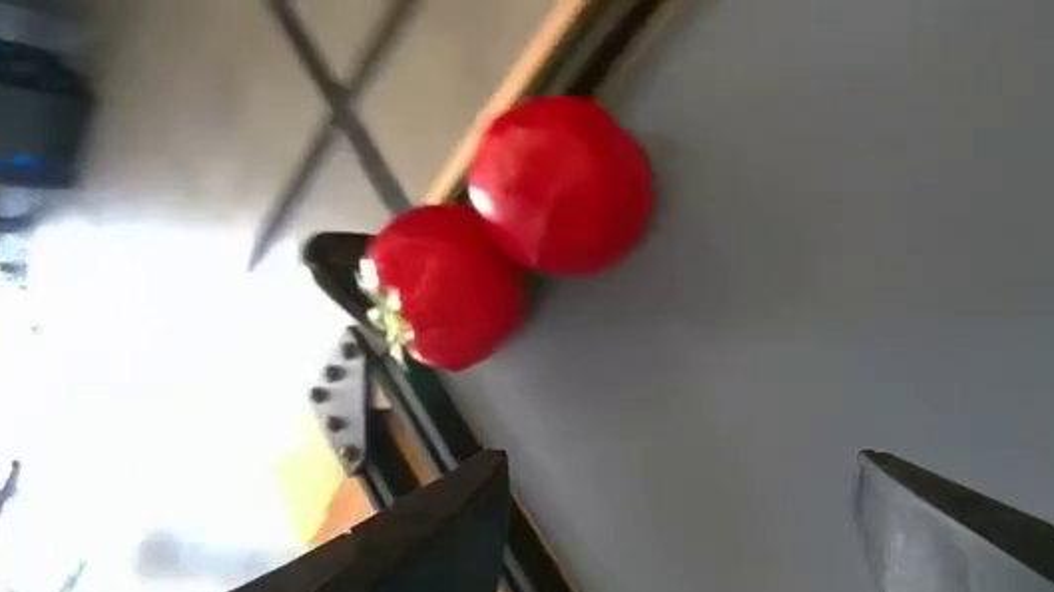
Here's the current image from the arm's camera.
Prompt: Width across the round glossy red toy fruit at pixel <560, 170>, please.
Response: about 6.9 centimetres

